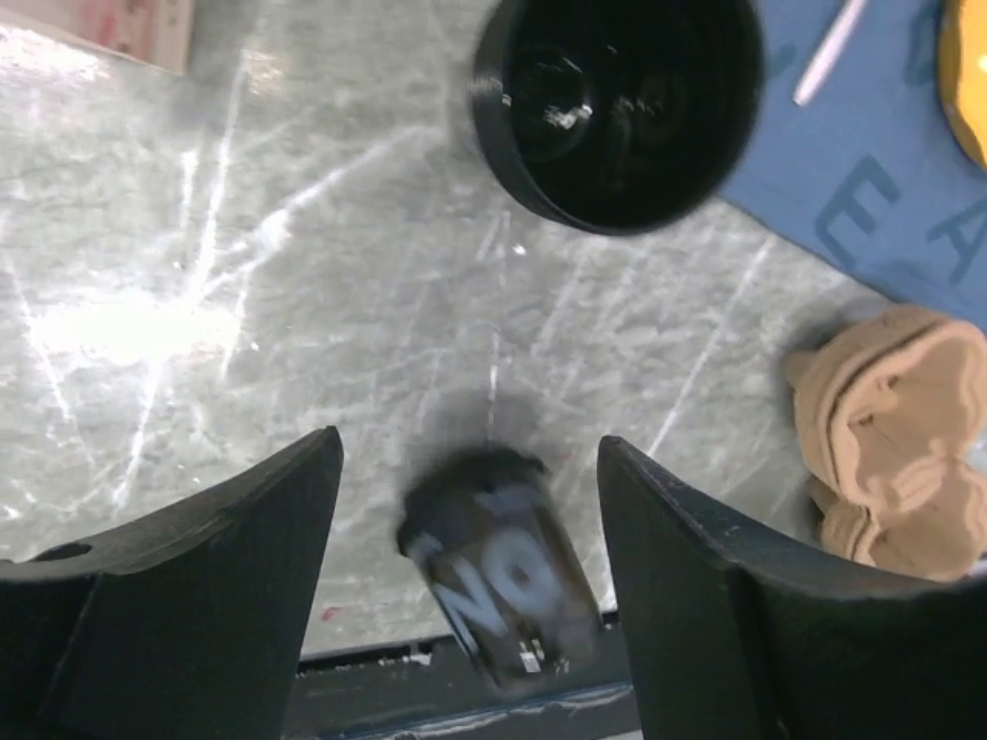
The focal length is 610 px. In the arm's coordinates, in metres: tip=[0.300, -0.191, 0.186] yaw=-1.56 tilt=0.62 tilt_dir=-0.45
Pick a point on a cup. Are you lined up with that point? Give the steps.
Cup: at (614, 107)
Where the gripper would land if lowered vertically: (378, 298)
Error right in the picture ≈ 0.098 m
Error up in the picture ≈ 0.089 m
Picture right, in the arm's axes = (cos(yaw), sin(yaw)) = (cos(-1.56), sin(-1.56)) = (0.011, -1.000)
Picture up, in the arm's axes = (-sin(yaw), cos(yaw)) = (1.000, 0.011)
Move = error right × picture right + error up × picture up = 0.098 × (0.011, -1.000) + 0.089 × (1.000, 0.011) = (0.090, -0.097) m
Target = tip + move = (0.300, -0.191) + (0.090, -0.097) = (0.390, -0.288) m
Distance to move = √(0.090² + (-0.097)²) = 0.132 m
Lined up (within 0.02 m)? 0.132 ≥ 0.02, so no
